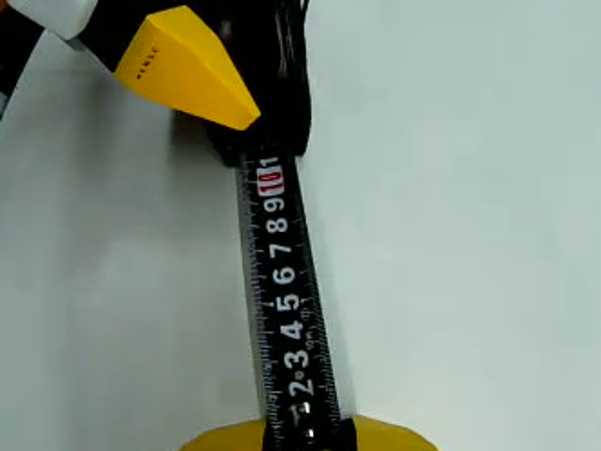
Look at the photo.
* **distance camera to pixel (364,201):** 15.5 cm.
* **d(pixel (542,158), pixel (598,428)):** 12.9 cm.
* **pixel (252,201) camera distance:** 13.4 cm.
* **deeper object, pixel (598,428) vs pixel (542,158):** Pixel (542,158).
* **pixel (158,100) distance to camera:** 11.8 cm.
* **distant one of pixel (493,364), pixel (116,198):** Pixel (116,198).
